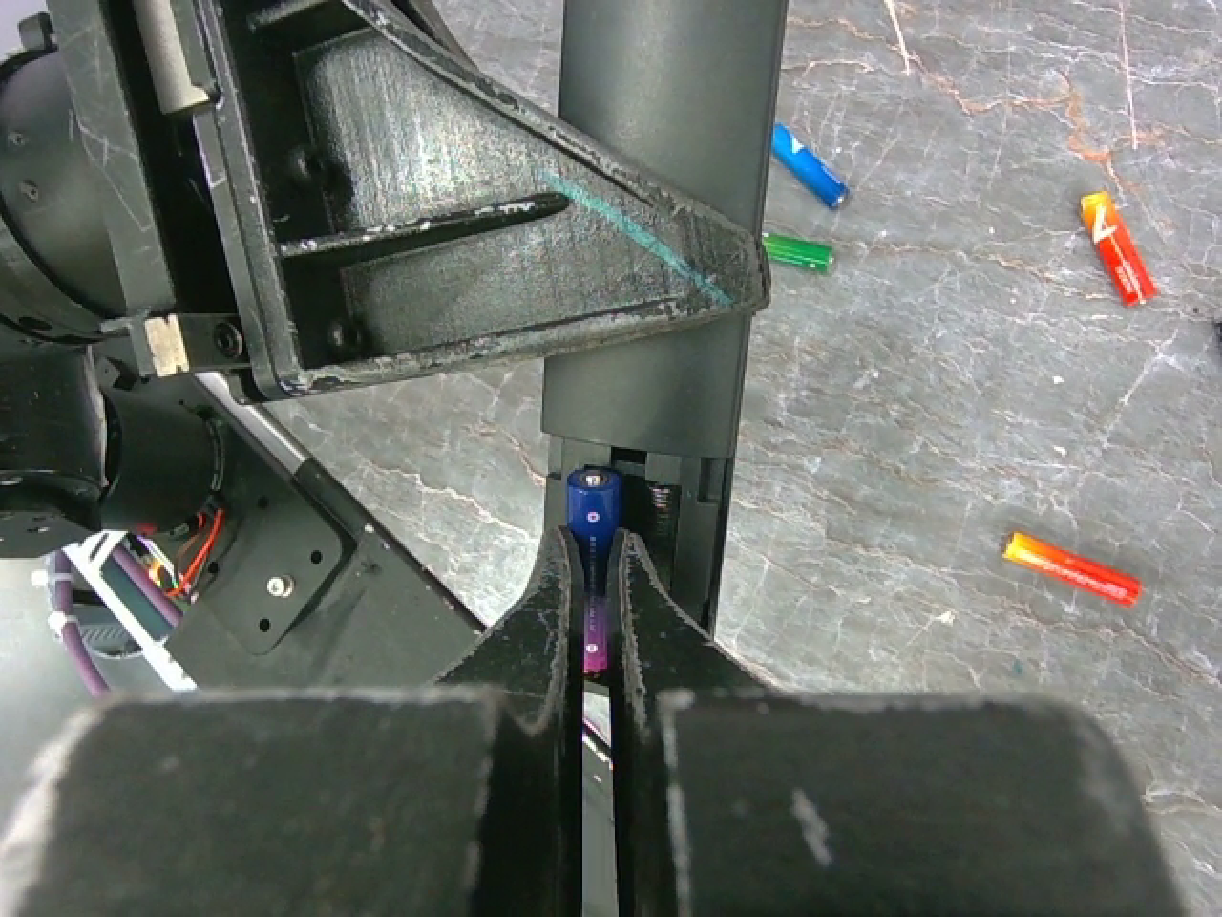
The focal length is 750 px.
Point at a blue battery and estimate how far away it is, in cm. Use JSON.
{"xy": [810, 165], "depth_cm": 29.8}
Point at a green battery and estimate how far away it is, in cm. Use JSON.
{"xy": [799, 251], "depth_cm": 29.5}
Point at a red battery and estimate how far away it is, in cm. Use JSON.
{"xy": [1116, 249], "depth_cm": 26.6}
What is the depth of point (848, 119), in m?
0.306
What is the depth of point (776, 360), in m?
0.302
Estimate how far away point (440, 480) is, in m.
0.335
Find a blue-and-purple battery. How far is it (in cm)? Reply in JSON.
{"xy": [592, 501], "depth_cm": 13.9}
